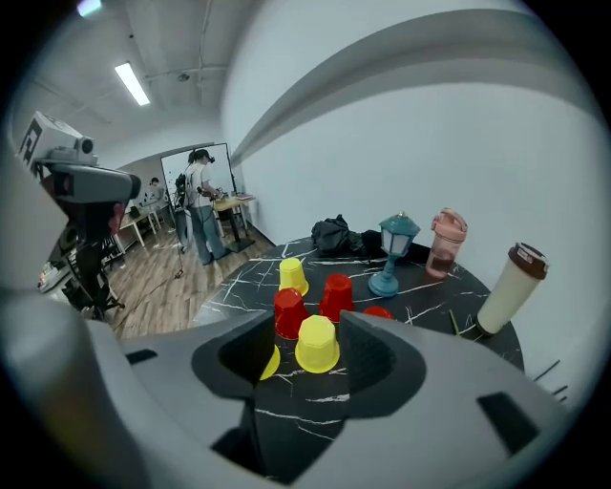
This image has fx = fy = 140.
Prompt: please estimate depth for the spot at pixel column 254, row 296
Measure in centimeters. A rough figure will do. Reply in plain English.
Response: Looks like 34 cm.

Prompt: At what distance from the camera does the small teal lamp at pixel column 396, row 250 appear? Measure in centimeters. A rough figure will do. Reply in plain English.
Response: Depth: 25 cm.

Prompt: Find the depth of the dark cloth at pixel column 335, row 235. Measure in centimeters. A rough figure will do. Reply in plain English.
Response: Somewhere near 48 cm.

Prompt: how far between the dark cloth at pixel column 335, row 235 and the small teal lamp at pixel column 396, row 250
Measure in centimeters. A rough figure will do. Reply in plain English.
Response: It comes to 24 cm.

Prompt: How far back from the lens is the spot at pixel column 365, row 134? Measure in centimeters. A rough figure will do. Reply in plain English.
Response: The camera is 52 cm from the spot at pixel column 365, row 134.

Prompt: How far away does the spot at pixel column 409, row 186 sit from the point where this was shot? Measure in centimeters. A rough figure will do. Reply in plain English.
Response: About 46 cm from the camera.

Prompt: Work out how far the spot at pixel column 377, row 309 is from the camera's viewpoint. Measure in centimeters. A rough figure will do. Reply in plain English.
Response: 19 cm, roughly.

